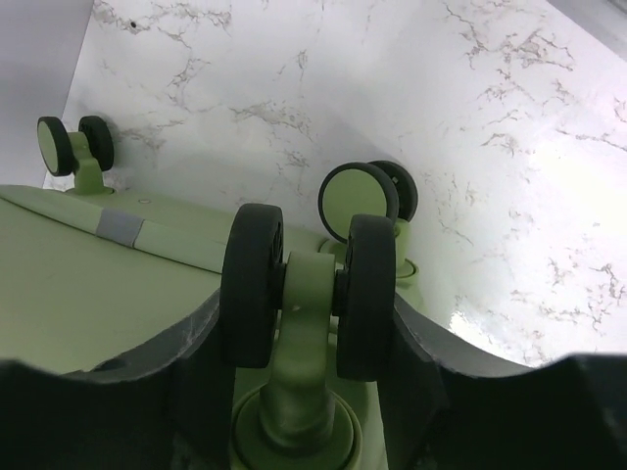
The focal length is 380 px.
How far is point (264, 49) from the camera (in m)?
0.292
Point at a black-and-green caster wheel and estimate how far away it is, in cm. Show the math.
Location: (55, 146)
Edge pixels: (48, 116), (62, 175)
Apparent size = sqrt((62 - 48)**2 + (175 - 116)**2) = 61 px
Physical size ~ 5.3 cm
Depth = focal length * physical size / apparent size = 380 * 5.3 / 61 = 33.0 cm
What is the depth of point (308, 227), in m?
0.322
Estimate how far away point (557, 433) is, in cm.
3.1
